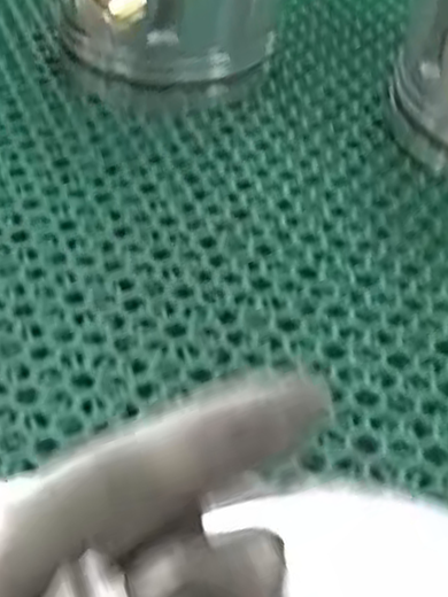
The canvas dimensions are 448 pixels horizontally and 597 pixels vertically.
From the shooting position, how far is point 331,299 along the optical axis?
360 mm

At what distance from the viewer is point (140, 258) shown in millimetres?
367

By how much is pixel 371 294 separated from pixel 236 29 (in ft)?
0.468

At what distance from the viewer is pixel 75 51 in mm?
448

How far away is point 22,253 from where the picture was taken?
36.2 cm

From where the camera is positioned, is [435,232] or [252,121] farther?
[252,121]

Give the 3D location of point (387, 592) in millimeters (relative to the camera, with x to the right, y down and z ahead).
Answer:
(33, 60, 181)

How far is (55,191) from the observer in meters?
0.389

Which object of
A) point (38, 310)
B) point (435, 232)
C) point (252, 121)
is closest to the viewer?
point (38, 310)

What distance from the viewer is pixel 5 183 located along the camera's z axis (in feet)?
1.279

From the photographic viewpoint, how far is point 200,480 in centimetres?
18.4

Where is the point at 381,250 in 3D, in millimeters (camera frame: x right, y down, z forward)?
(64, -19, 382)

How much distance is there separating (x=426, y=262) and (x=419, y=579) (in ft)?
0.704

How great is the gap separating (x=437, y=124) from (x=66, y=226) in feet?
0.590

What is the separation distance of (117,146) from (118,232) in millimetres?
56

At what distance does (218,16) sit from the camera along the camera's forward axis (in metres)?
0.406

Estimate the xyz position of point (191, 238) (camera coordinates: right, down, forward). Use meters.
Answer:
(-0.015, -0.025, 0.377)

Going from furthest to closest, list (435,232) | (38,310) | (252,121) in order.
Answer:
(252,121) → (435,232) → (38,310)

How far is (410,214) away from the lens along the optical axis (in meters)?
0.401

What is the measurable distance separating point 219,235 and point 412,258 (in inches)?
3.12

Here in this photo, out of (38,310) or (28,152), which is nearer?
(38,310)

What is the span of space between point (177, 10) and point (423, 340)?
6.92 inches
